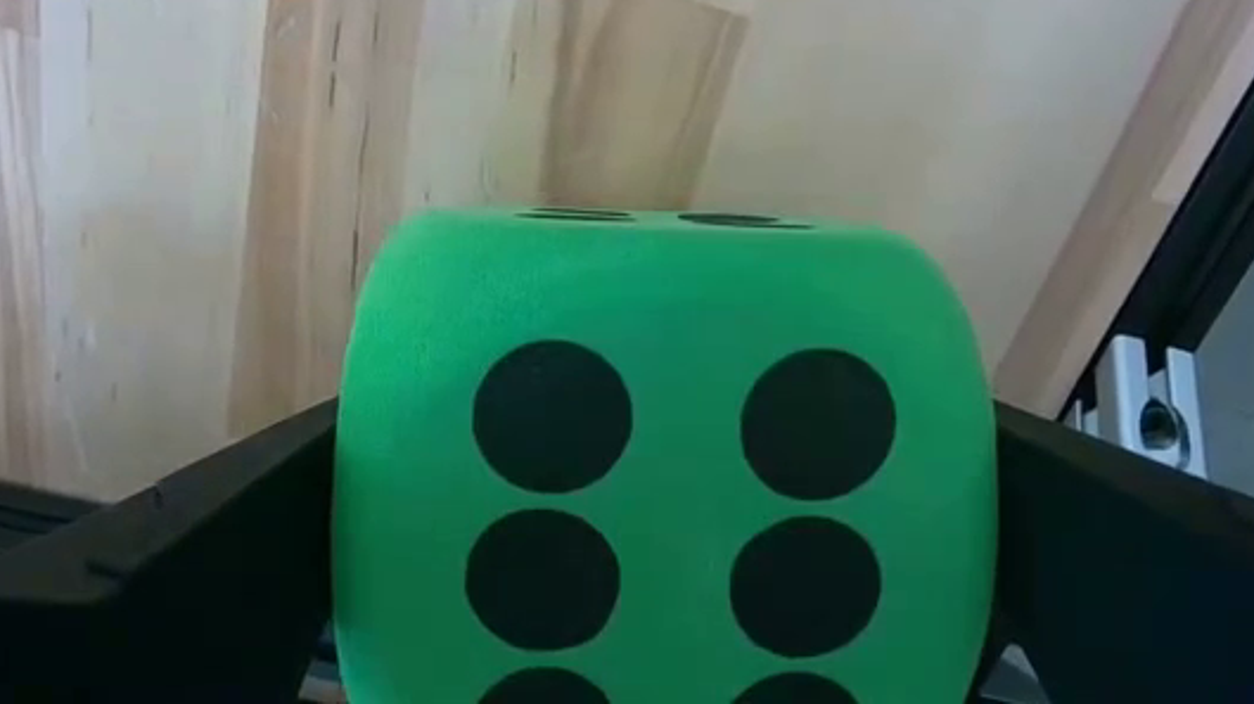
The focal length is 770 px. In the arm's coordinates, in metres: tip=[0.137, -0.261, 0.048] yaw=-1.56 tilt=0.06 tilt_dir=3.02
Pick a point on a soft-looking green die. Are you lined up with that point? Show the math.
Soft-looking green die: pixel (664, 439)
Going straight down, the gripper lands at: (660, 418)
Gap right in the picture ~ -0.002 m
Gap up in the picture ~ 0.014 m (measured parallel to the ground, though from here the point appears below the landing spot)
Picture right, in the arm's axes = (cos(yaw), sin(yaw)) = (cos(-1.56), sin(-1.56)) = (0.011, -1.000)
Picture up, in the arm's axes = (-sin(yaw), cos(yaw)) = (1.000, 0.011)
Move = gap right * picture right + gap up * picture up = -0.002 * (0.011, -1.000) + 0.014 * (1.000, 0.011) = (0.014, 0.002) m
Target = tip + move = (0.137, -0.261) + (0.014, 0.002) = (0.151, -0.259) m
Distance to move = sqrt(0.014**2 + 0.002**2) = 0.014 m
Lined up (within 0.02 m)? 0.014 < 0.02, so yes
